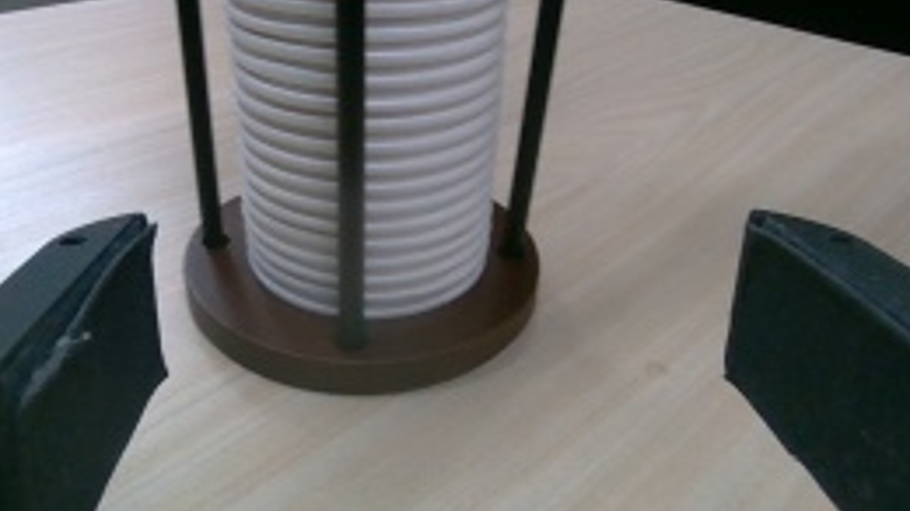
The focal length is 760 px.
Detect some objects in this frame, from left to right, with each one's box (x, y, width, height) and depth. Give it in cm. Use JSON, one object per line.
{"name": "white paper cup", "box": [228, 0, 276, 49], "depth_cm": 17.0}
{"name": "white paper cup", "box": [228, 24, 276, 64], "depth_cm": 18.1}
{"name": "white paper cup", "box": [234, 52, 266, 70], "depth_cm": 17.4}
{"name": "white paper cup", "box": [238, 74, 262, 66], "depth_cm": 18.7}
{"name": "white paper cup", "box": [242, 133, 252, 63], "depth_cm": 18.7}
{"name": "white paper cup", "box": [242, 116, 244, 45], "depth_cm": 18.0}
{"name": "white paper cup", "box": [242, 147, 241, 73], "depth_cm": 18.5}
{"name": "white paper cup", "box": [245, 210, 241, 70], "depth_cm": 19.6}
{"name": "white paper cup", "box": [248, 248, 235, 70], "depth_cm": 20.2}
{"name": "white paper cup", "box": [248, 189, 232, 56], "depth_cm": 19.3}

